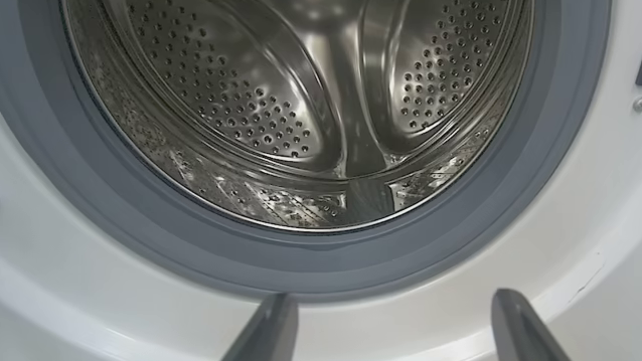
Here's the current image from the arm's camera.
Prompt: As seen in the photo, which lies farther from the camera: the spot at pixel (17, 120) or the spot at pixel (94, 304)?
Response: The spot at pixel (94, 304), it's more distant.

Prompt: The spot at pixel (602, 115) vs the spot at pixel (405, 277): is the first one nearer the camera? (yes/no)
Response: yes

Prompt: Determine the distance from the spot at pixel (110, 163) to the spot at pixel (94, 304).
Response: ~0.107 metres

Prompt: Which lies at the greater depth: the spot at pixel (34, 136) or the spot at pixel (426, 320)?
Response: The spot at pixel (426, 320) is the farther one.

